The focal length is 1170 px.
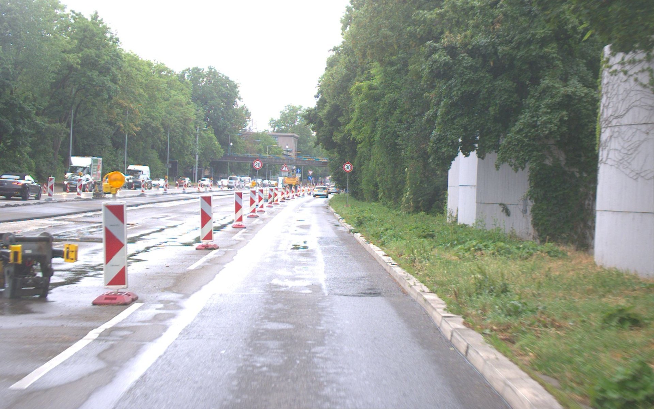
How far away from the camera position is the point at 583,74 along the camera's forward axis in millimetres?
27442

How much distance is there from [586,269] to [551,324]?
807 cm

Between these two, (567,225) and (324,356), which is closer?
(324,356)

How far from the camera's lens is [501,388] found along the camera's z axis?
883 centimetres

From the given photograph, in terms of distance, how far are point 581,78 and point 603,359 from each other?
18.8 meters

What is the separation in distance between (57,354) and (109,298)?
406 centimetres

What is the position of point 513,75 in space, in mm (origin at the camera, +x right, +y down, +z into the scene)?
(4585, -3005, 28360)

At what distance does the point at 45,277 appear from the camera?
14.8 m

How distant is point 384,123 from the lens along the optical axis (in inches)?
2232

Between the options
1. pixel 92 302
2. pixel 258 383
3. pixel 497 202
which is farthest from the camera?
pixel 497 202

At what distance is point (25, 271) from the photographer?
586 inches

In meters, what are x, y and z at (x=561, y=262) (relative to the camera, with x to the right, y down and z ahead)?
(4.15, 1.09, 20.41)

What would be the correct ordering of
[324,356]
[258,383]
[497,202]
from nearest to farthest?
[258,383] < [324,356] < [497,202]

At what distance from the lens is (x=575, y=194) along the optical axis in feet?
91.2

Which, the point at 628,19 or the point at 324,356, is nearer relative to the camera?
the point at 324,356

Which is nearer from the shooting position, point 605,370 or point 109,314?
point 605,370

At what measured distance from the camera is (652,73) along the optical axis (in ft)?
65.7

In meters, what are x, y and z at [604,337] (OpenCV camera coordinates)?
(2.49, 1.21, 10.36)

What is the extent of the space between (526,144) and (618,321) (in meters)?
16.1

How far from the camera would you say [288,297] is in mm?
15640

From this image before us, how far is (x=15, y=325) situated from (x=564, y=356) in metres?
5.85

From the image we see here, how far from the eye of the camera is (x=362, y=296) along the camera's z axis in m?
16.4

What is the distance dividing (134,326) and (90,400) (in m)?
4.11
